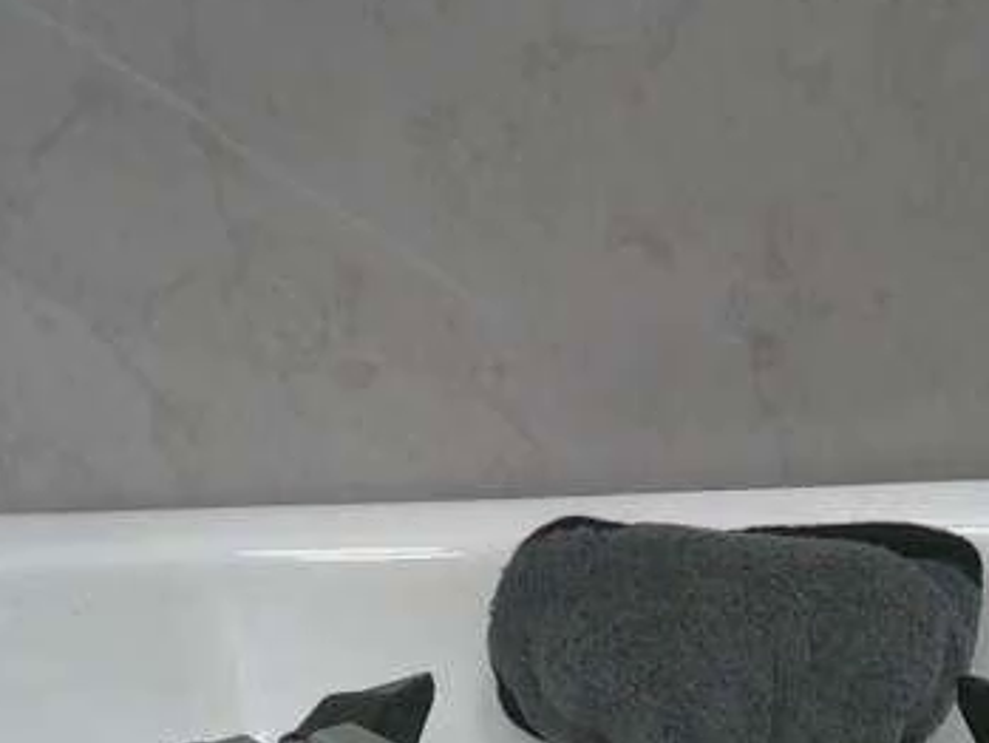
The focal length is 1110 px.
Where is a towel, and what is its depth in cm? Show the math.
Position in the image: (721, 659)
Edges: (488, 654), (969, 663)
Size in the image = √((969 − 488)² + (663 − 654)²) = 481 px
Actual size ≈ 10.4 cm
Distance = focal length × actual size ÷ size in the image = 1110 × 10.4 ÷ 481 = 24.0 cm
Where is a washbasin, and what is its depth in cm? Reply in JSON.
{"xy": [94, 560], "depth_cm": 28.3}
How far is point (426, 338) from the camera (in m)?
0.28
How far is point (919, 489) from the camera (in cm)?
28.5
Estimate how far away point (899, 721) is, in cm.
22.0
